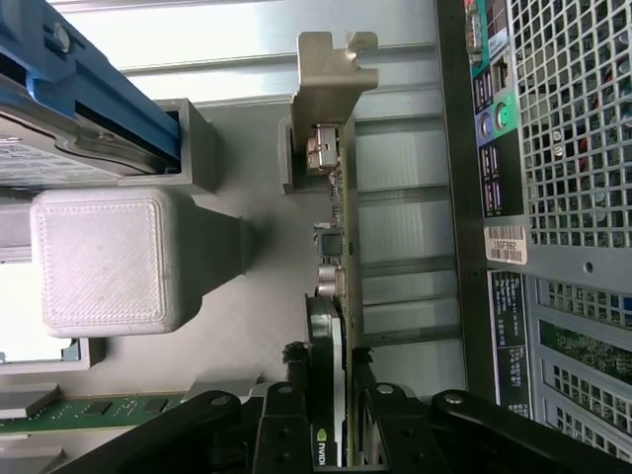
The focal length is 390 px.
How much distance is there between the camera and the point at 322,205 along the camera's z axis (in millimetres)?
216

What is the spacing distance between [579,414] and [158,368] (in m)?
0.208

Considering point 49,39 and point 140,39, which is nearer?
point 49,39

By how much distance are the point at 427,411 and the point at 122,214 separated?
0.083 metres

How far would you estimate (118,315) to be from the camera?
72 millimetres

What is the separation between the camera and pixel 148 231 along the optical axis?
0.235 ft

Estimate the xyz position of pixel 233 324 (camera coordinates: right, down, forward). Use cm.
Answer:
(-4.5, 4.6, 21.5)

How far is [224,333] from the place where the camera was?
21.5 cm

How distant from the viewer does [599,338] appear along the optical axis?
149mm

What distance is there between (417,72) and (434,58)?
13 millimetres

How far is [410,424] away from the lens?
8.7 centimetres

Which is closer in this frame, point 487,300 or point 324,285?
point 324,285

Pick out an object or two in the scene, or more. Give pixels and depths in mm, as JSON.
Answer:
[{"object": "green memory stick", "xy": [90, 409], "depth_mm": 199}, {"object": "gpu", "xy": [341, 238], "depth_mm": 146}]

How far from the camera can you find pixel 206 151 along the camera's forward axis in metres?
0.199

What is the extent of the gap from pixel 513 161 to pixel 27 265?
24.0 centimetres

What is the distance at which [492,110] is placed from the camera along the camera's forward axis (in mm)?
182

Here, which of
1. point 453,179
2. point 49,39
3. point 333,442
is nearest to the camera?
point 49,39

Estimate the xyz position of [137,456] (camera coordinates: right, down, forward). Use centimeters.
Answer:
(-3.5, 4.3, 7.7)
